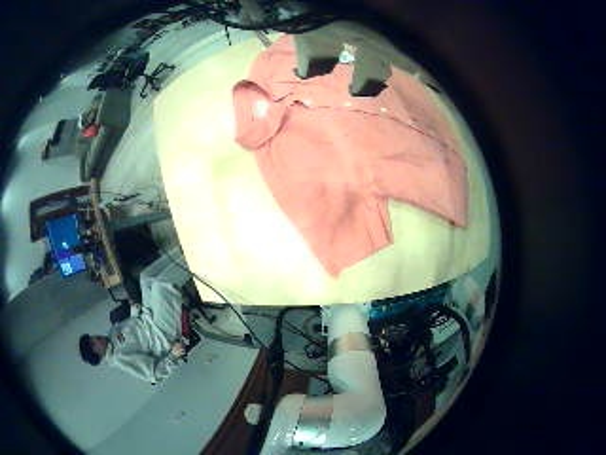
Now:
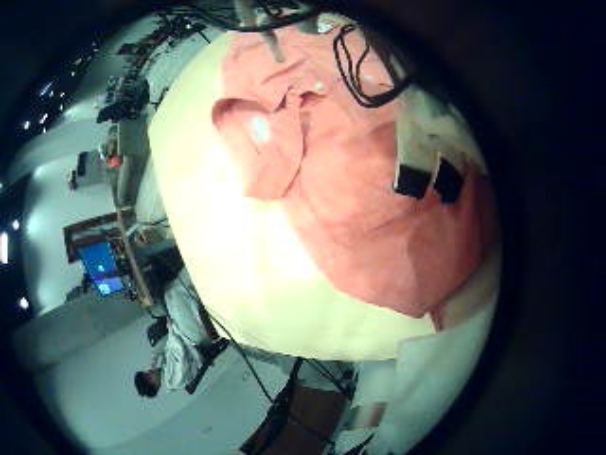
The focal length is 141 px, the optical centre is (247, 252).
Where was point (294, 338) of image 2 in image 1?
[276, 287]
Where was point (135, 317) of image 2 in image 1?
[97, 300]
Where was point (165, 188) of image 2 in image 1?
[167, 157]
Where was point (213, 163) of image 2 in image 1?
[228, 145]
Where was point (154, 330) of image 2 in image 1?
[116, 314]
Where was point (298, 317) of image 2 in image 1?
[280, 267]
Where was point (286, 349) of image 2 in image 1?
[268, 300]
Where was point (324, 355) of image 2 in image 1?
[299, 301]
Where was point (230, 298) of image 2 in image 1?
[221, 257]
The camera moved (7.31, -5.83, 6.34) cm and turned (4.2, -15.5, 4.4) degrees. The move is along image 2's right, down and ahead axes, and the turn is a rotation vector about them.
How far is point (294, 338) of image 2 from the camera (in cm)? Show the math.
Match in image 1: (276, 287)
Lens distortion: too large to triangulate
Estimated depth ≈ 22.3 cm
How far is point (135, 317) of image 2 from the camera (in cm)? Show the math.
Match in image 1: (97, 300)
Lens distortion: too large to triangulate
Estimated depth ≈ 166.2 cm
